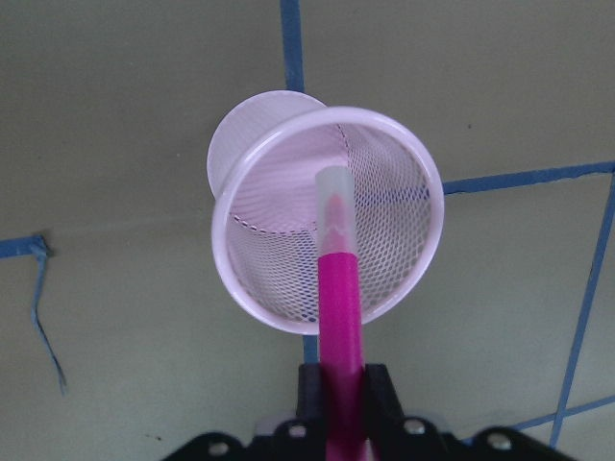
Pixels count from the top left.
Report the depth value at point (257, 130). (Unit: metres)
0.174

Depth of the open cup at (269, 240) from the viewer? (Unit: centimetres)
25.1

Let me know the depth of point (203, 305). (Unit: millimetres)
274

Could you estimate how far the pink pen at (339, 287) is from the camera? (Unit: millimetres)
158

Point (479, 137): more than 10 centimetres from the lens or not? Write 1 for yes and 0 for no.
1

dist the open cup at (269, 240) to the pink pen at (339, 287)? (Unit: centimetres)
9.9

